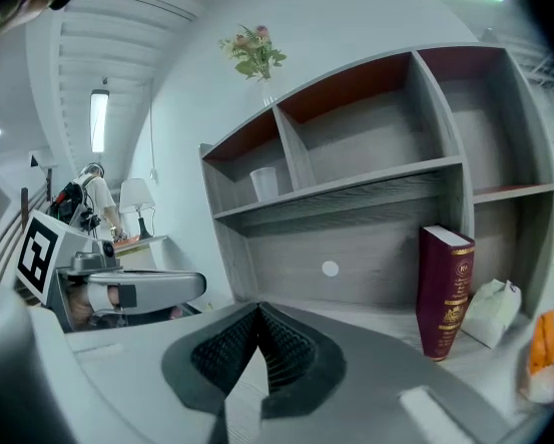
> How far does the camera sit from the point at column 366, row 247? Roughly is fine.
roughly 15 inches
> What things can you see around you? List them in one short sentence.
I can see a grey shelving unit, a thick dark red book, a white cup, a vase of flowers, a lamp and a person in the background.
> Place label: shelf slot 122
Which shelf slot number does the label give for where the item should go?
Shelf slot 122
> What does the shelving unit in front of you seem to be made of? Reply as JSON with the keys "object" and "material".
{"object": "shelving unit", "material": "wood"}
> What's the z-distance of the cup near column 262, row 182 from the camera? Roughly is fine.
roughly 15 inches
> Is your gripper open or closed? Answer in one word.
Closed
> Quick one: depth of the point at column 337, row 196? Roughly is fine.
roughly 15 inches
